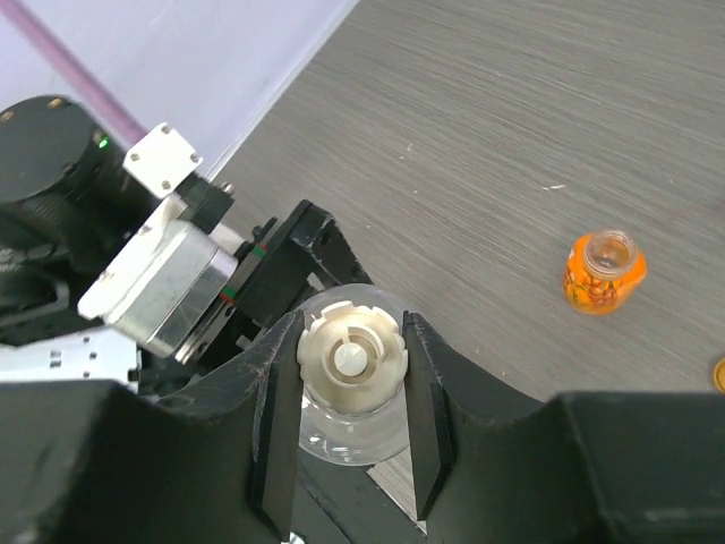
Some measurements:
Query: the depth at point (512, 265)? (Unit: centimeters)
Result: approx. 48.3 centimeters
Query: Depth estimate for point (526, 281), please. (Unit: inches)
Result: approx. 18.6 inches
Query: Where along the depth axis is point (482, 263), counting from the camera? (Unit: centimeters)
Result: approx. 49.6 centimeters
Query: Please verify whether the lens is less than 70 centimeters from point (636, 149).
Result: yep
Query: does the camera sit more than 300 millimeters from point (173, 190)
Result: nope
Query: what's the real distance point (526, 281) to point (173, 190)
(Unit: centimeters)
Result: approx. 40.2 centimeters
